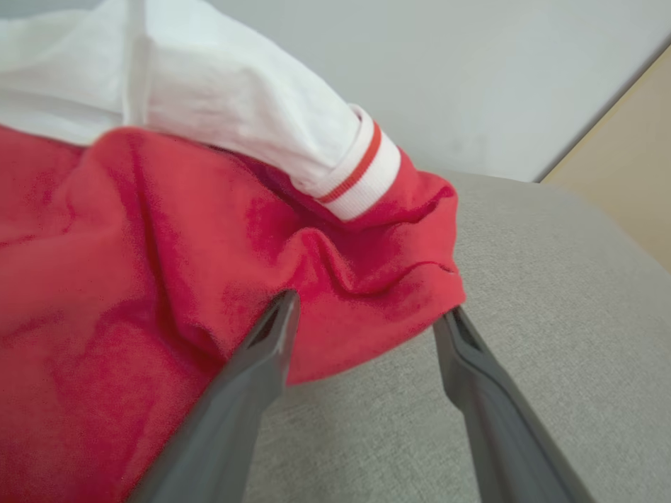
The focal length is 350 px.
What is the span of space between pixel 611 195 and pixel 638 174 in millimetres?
61

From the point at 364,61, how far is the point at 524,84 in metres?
0.282

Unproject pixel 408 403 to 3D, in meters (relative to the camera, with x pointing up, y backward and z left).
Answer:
(-0.062, -0.134, -0.030)

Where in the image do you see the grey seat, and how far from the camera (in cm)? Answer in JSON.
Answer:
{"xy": [553, 316], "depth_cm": 20.9}

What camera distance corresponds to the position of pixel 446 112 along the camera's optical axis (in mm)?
546

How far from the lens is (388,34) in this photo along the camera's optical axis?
1.495 ft

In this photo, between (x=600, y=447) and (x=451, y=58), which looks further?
(x=451, y=58)

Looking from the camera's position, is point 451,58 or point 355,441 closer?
point 355,441

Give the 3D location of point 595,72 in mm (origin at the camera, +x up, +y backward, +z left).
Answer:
(323, -581, -464)

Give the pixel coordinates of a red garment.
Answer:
[130,279]

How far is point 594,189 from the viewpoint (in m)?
0.684

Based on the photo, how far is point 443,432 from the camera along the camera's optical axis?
129mm

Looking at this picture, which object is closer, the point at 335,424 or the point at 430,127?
the point at 335,424

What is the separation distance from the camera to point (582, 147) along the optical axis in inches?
27.12

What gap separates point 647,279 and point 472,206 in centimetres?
21.7

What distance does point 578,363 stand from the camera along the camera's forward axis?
0.606 feet

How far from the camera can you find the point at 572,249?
0.948 feet

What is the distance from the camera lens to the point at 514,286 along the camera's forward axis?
0.716 ft

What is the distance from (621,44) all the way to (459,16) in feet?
1.111
